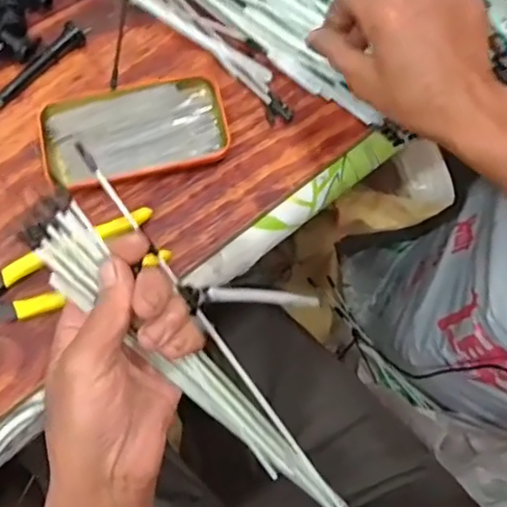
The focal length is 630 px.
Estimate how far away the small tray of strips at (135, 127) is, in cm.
49.8
